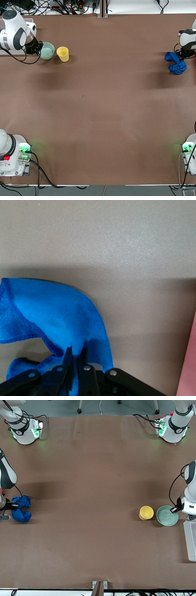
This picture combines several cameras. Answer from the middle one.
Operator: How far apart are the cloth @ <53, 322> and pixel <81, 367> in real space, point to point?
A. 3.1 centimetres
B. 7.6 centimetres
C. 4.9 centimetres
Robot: C. 4.9 centimetres
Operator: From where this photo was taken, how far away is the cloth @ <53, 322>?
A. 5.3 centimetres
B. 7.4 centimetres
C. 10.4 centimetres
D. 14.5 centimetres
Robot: D. 14.5 centimetres
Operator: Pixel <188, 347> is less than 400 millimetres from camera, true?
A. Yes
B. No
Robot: A. Yes
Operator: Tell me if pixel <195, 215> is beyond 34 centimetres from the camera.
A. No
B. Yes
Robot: A. No
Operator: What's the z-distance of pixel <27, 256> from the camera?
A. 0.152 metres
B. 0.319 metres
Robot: A. 0.152 metres
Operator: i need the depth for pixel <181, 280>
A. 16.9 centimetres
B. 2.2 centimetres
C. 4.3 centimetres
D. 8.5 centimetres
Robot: A. 16.9 centimetres
